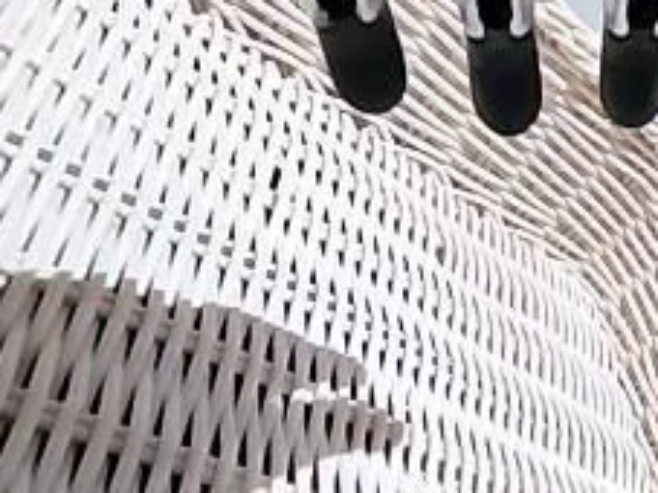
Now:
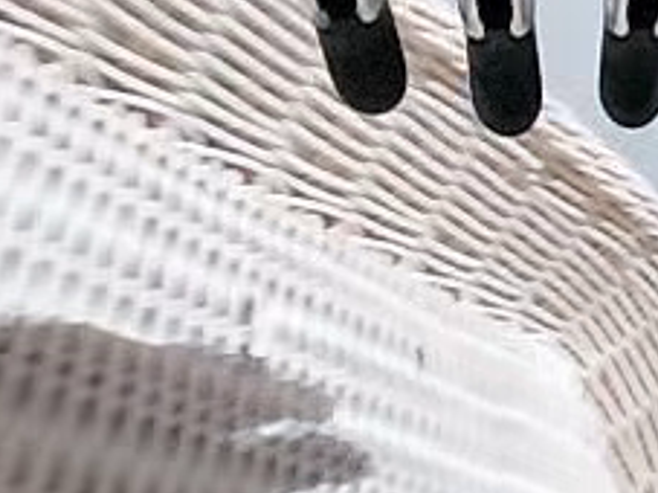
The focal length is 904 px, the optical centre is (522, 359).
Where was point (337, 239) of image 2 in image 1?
[366, 139]
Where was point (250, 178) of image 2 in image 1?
[285, 71]
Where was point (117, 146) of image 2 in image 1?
[163, 20]
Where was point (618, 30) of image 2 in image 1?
on the gripper
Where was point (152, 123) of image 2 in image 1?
[197, 8]
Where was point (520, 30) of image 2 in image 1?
on the gripper
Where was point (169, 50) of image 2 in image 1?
out of view
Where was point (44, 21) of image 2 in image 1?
out of view
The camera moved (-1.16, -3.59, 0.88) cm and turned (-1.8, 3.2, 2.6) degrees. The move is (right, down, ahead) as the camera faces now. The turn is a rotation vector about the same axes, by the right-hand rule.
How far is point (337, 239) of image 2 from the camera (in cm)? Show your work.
Match in image 1: (366, 139)
Lens distortion: small
Without the rotation = (366, 139) rotated by (1.8, -3.2, -2.6) degrees = (301, 115)
Disparity in y = 115 - 239 = -124 px
Pixels from centre = 115 - 359 = -244 px
Depth = (focal length * move down - pixels from centre * move ahead) / disparity = (904 * (-3.59) - (-244) * 0.88) / (-124) = (-3245.36 - (-214.72)) / (-124) = -3030.64 / (-124) = 24.4 cm
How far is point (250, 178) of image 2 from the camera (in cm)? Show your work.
Match in image 1: (285, 71)
Lens distortion: small
Without the rotation = (285, 71) rotated by (1.8, -3.2, -2.6) degrees = (213, 47)
Disparity in y = 47 - 178 = -131 px
Pixels from centre = 47 - 359 = -312 px
Depth = (focal length * move down - pixels from centre * move ahead) / disparity = (904 * (-3.59) - (-312) * 0.88) / (-131) = (-3245.36 - (-274.56)) / (-131) = -2970.8 / (-131) = 22.7 cm
